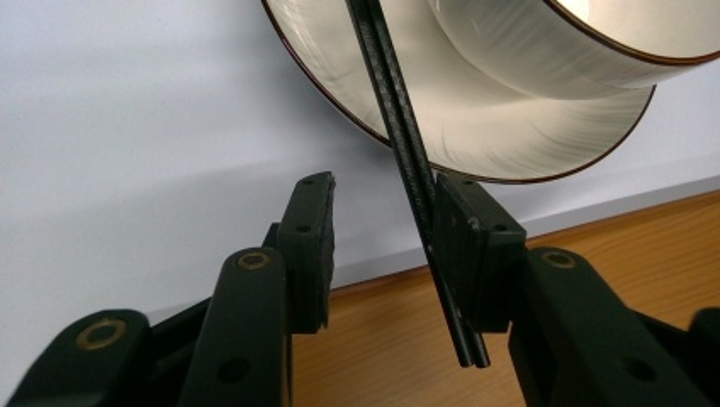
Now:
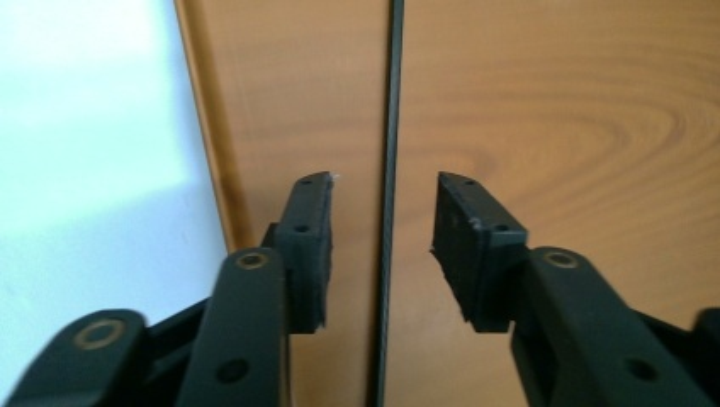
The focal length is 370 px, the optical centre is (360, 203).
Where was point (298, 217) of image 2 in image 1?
on the gripper
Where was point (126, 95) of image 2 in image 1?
out of view
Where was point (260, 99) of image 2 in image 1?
out of view
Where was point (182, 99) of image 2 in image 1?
out of view
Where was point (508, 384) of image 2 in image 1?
out of view
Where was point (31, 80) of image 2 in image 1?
out of view
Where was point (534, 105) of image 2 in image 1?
out of view
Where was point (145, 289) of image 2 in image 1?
out of view
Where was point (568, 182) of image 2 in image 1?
out of view
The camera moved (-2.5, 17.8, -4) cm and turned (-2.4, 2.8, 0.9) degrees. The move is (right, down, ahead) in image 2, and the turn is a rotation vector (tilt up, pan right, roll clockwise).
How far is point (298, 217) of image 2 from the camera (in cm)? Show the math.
In image 1: it moves with the camera, so can't triangulate
Depth ≈ 8.2 cm
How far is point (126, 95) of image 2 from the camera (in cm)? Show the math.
In image 1: out of view, so can't triangulate
Depth ≈ 12.5 cm
